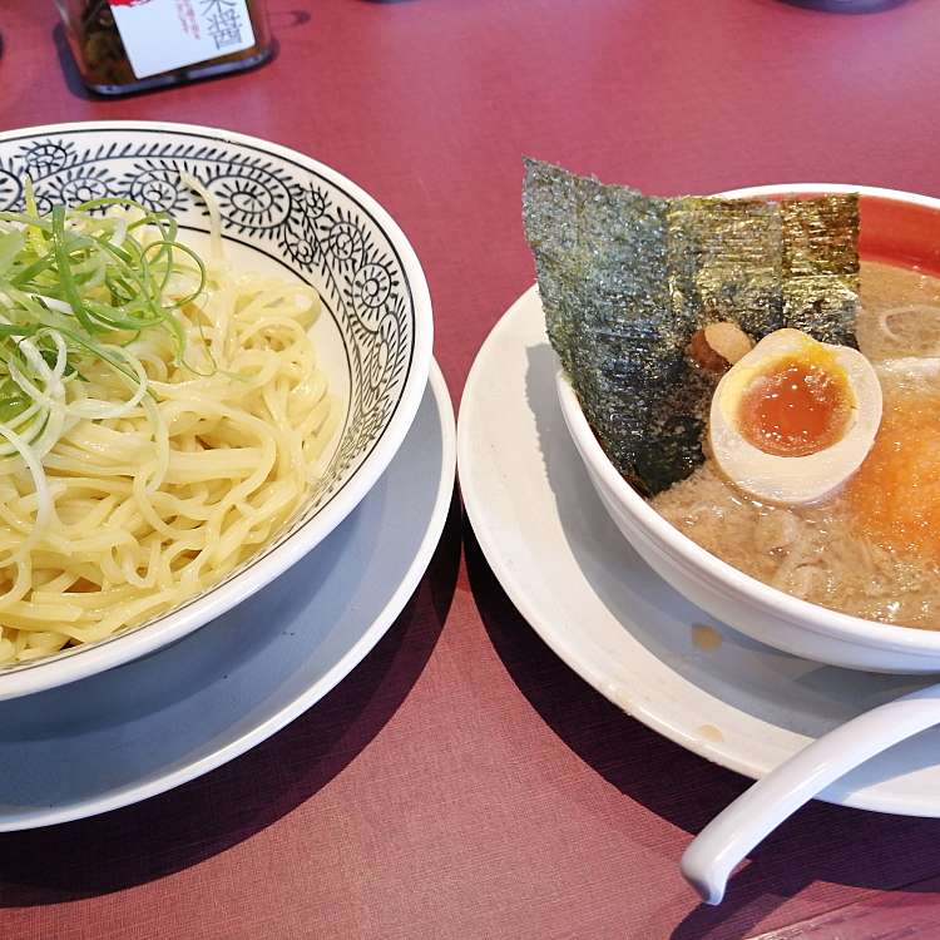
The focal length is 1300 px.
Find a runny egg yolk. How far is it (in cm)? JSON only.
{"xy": [795, 406], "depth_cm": 34.3}
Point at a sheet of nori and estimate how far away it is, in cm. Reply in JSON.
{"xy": [666, 297], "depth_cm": 35.3}
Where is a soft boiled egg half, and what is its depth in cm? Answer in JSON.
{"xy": [795, 417], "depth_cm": 34.1}
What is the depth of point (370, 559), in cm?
32.4
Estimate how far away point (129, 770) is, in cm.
29.1
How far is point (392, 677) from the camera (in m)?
0.326
